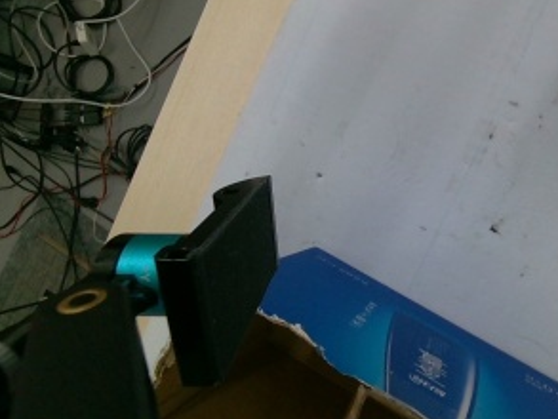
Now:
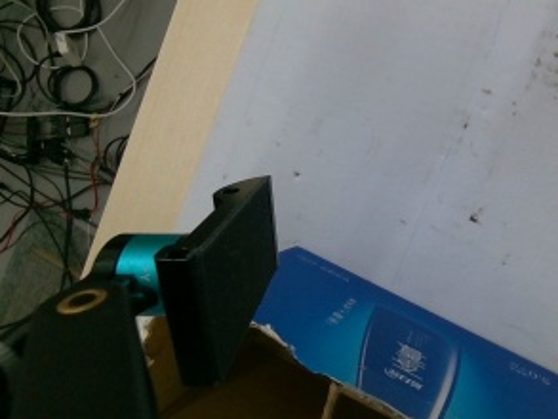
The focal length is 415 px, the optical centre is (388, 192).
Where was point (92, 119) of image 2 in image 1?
[105, 108]
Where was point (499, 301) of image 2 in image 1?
[516, 313]
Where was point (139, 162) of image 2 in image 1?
[162, 155]
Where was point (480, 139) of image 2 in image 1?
[505, 151]
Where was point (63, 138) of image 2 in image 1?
[76, 125]
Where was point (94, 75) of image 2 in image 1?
[110, 65]
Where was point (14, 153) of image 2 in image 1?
[26, 138]
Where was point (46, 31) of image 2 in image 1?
[66, 19]
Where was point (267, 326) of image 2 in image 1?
[297, 326]
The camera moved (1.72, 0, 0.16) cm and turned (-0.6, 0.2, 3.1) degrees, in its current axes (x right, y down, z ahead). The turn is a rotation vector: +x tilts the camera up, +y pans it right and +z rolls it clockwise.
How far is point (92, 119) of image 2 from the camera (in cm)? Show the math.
Same point in image 1: (105, 108)
Lens distortion: small
Corrected for the turn = (105, 108) rotated by (0.6, -0.2, -3.1) degrees = (98, 119)
Shift in x = 98 - 92 = 6 px, too small to triangulate
Depth ≈ 116.7 cm
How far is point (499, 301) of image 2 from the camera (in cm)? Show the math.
Same point in image 1: (516, 313)
Lens distortion: small
Corrected for the turn = (516, 313) rotated by (0.6, -0.2, -3.1) degrees = (520, 301)
Shift in x = 520 - 499 = 21 px
Pixels from centre = 520 - 388 = 132 px
Depth = (focal length × move right - pixels from centre × move ahead) / shift = (415 × 1.72 - 132 × 0.16) / 21 = (713.8 - 21.12) / 21 = 692.68 / 21 = 33.0 cm
